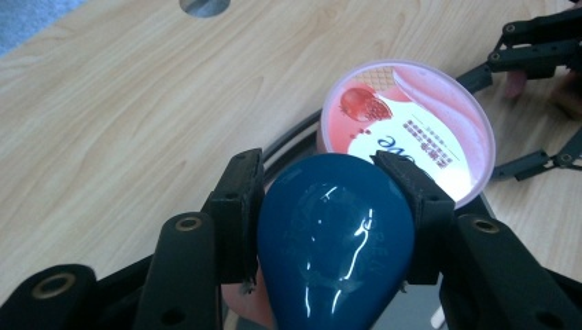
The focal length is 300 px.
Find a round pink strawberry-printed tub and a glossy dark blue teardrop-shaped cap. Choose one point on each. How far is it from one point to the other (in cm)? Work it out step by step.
Round pink strawberry-printed tub: at (413, 131), depth: about 16.2 cm
Glossy dark blue teardrop-shaped cap: at (336, 241), depth: about 7.1 cm
Difference across the image: about 6.7 cm
Depth difference = 16.2 - 7.1 = 9.1 cm
Total distance = sqrt(difference across the image^2 + depth difference^2) = sqrt(6.7^2 + 9.1^2) = 11.3 cm
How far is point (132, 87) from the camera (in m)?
0.250
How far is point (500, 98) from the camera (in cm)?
26.6
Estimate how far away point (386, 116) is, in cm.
16.5
